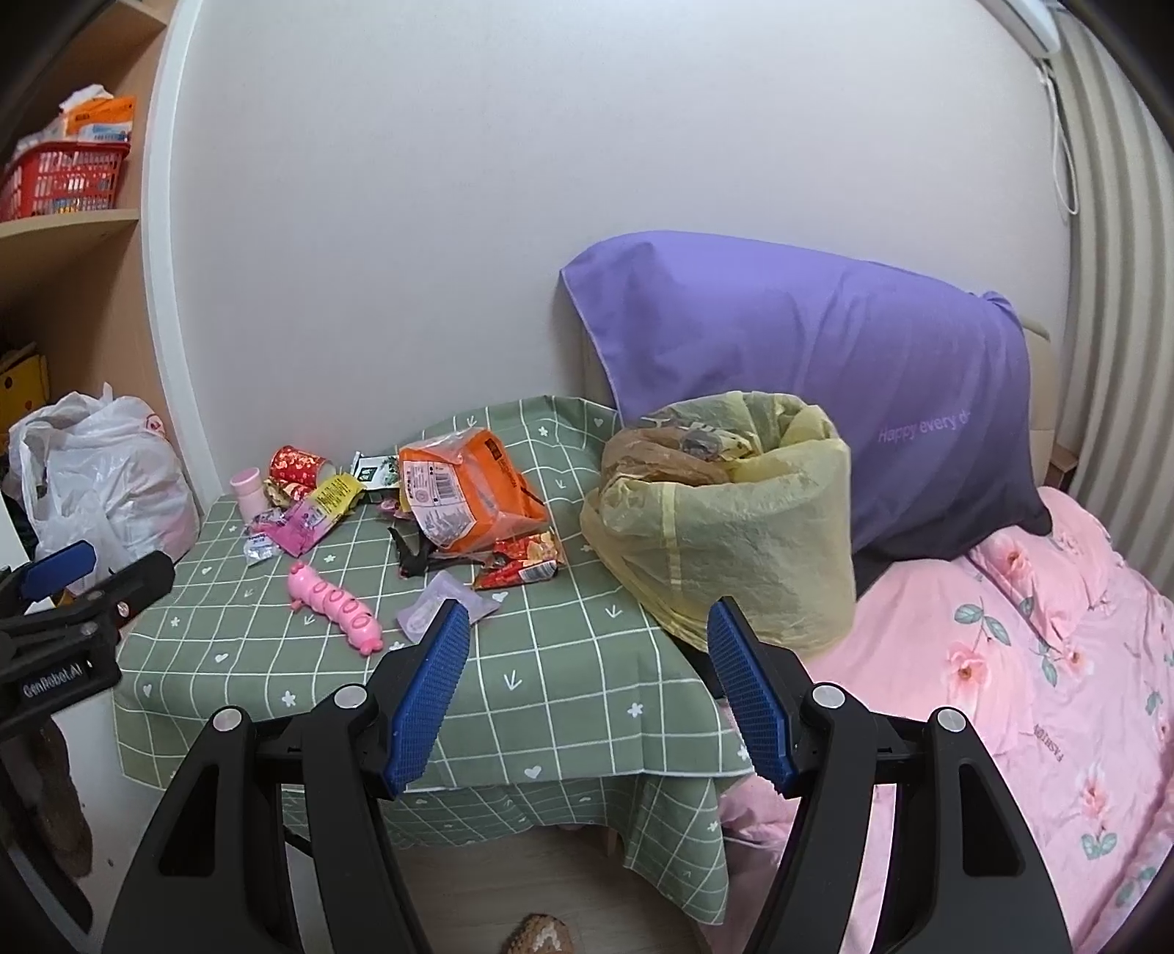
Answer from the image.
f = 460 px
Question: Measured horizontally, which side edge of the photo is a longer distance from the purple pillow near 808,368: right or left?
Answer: Left.

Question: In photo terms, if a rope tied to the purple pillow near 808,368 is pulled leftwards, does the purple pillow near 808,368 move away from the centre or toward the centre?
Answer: Toward the centre.

